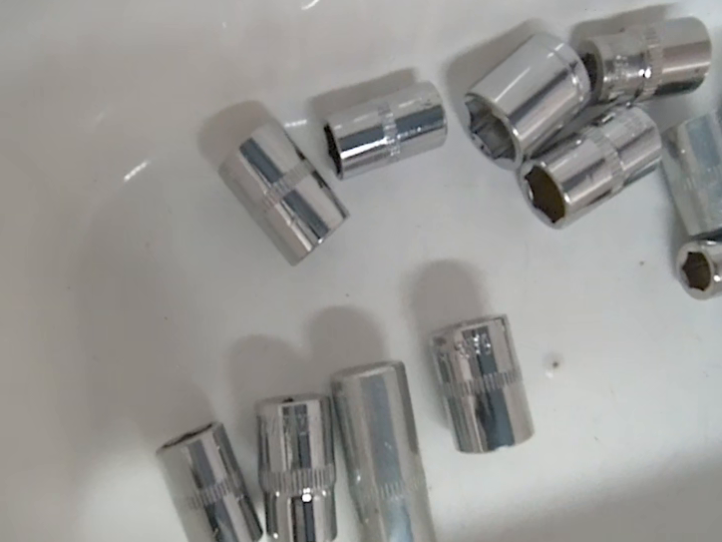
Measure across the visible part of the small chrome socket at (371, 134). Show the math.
True size ≈ 2.6 cm
Edge pixels: (327, 150), (444, 109)
Apparent size = √((444 - 327)² + (150 - 109)²) = 124 px
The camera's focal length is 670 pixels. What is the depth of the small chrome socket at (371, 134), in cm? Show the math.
Distance from the camera = focal length × true size / apparent size = 670 × 2.6 / 124 = 14.0 cm
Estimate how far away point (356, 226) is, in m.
0.152
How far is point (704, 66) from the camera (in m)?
0.149
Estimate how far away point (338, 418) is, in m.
0.148
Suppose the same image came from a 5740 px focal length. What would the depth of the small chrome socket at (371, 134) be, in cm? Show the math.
Distance from the camera = focal length × true size / apparent size = 5740 × 2.6 / 124 = 120.4 cm
